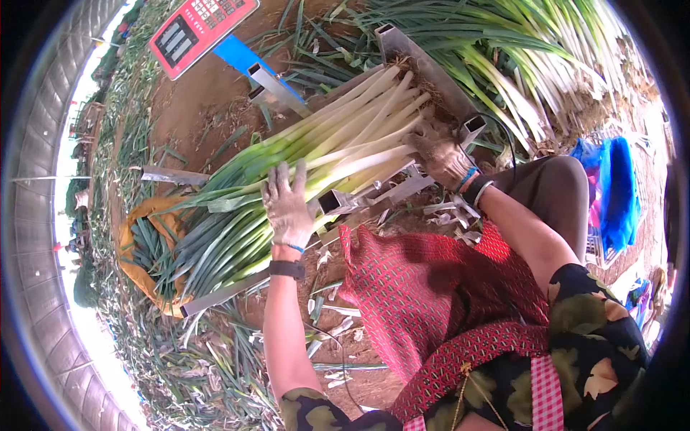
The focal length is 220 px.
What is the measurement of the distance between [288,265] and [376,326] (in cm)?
17.9

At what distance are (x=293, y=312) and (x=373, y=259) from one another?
0.16m

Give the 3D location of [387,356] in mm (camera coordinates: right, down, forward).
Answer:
(84, 280, 369)

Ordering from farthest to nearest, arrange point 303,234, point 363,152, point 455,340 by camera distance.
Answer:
1. point 363,152
2. point 303,234
3. point 455,340

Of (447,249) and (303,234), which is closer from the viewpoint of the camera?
(303,234)

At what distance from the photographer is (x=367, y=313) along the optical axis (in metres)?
0.33

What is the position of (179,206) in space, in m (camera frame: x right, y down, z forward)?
(-0.522, -0.029, 0.556)

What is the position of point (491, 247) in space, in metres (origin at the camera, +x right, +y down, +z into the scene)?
(0.390, 0.085, 0.492)

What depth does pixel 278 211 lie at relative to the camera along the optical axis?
0.40m

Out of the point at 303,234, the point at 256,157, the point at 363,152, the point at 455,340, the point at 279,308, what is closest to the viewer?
the point at 455,340

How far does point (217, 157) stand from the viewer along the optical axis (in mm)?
1024

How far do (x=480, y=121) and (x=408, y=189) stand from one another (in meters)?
0.22

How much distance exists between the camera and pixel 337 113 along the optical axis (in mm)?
484

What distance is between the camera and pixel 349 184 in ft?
1.62

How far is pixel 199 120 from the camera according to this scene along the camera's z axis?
40.11 inches

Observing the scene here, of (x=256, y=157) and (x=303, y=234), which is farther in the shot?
(x=256, y=157)

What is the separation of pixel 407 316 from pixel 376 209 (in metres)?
0.25

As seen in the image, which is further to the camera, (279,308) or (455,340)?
(279,308)

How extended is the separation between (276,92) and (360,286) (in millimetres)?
389

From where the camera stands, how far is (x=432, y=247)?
0.53m

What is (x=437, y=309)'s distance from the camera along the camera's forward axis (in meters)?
0.32

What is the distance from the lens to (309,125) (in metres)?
0.51

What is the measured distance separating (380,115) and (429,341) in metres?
0.46
